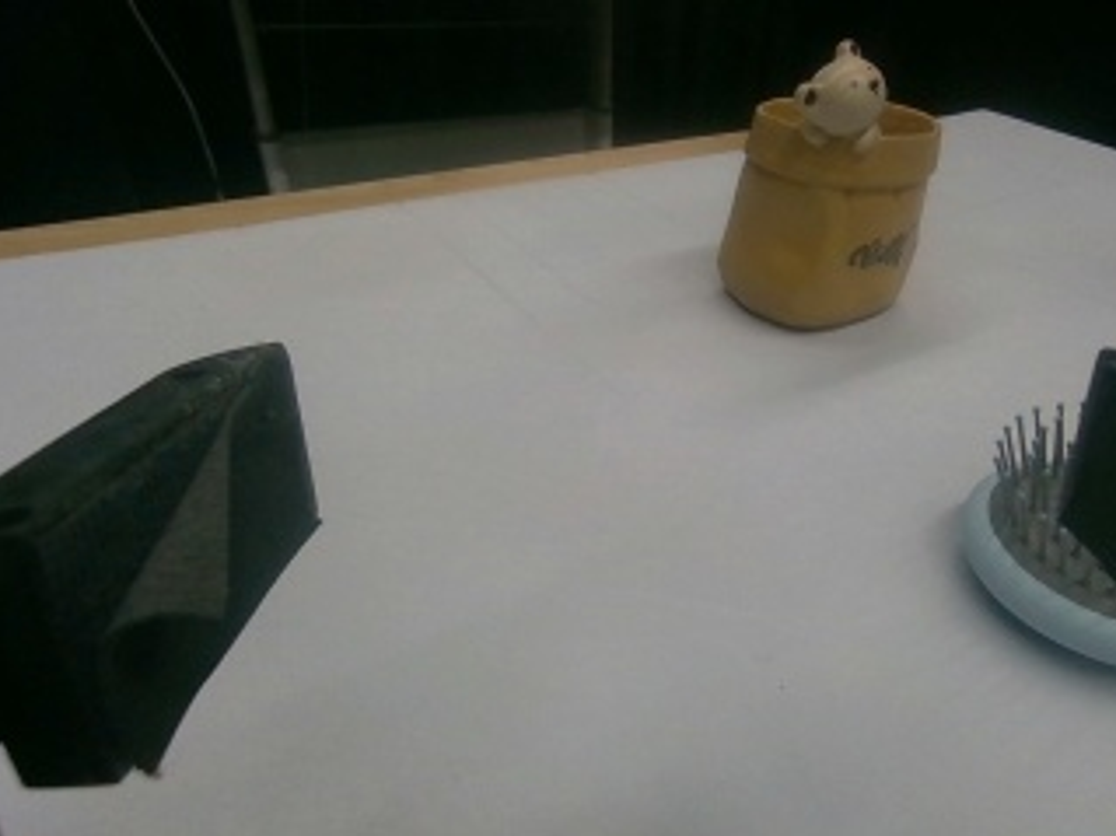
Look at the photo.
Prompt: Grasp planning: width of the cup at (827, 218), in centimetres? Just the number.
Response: 7.3

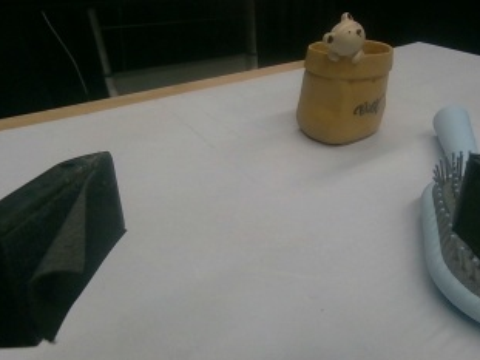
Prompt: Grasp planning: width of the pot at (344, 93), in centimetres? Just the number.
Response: 7.4

